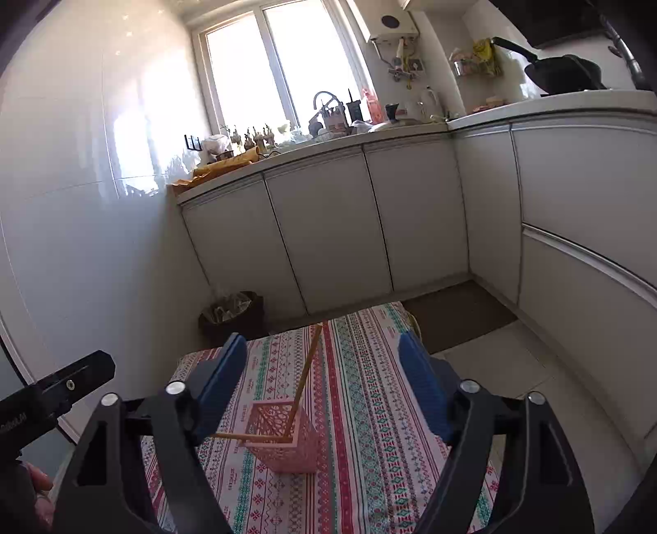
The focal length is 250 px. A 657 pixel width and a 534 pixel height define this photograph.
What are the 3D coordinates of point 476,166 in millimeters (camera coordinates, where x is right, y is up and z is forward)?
(576, 398, 768)

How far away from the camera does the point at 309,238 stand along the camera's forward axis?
100.9 cm

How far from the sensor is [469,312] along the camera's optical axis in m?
0.936

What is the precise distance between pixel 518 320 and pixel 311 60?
1880mm

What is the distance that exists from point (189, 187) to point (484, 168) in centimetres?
115.8

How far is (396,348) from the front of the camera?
46.9 centimetres

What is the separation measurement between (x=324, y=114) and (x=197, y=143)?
762 mm

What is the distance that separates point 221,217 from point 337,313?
0.661 metres

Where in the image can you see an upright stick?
(305, 374)

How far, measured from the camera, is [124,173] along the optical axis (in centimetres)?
60.1

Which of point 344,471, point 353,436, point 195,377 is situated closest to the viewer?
point 195,377

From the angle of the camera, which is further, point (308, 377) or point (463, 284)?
point (463, 284)

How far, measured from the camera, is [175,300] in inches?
31.33

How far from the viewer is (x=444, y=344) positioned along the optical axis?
0.833 metres

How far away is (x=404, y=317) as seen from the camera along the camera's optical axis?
1.863 ft

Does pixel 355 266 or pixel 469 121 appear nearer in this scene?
pixel 469 121

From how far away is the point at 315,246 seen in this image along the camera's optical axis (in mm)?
1022

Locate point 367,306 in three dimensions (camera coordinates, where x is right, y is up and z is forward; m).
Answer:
(0.197, -0.157, 1.137)

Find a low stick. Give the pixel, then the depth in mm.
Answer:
[246, 438], 247 mm
